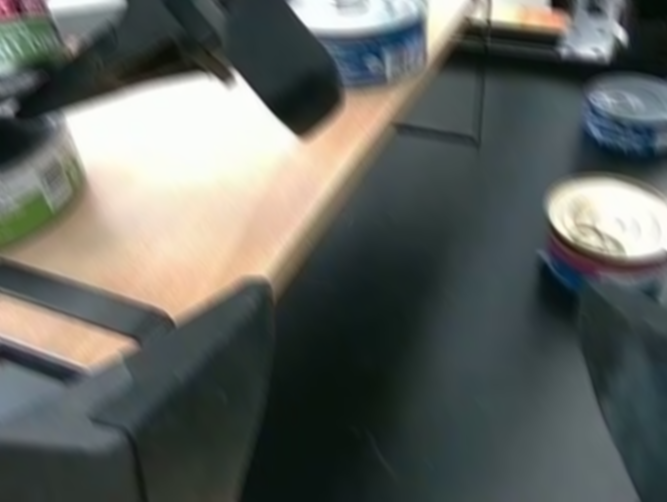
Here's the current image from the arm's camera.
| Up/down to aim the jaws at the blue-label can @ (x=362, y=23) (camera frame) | Up |
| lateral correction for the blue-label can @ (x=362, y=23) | Left: 15 millimetres |
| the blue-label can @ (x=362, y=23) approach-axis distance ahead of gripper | 239 millimetres |
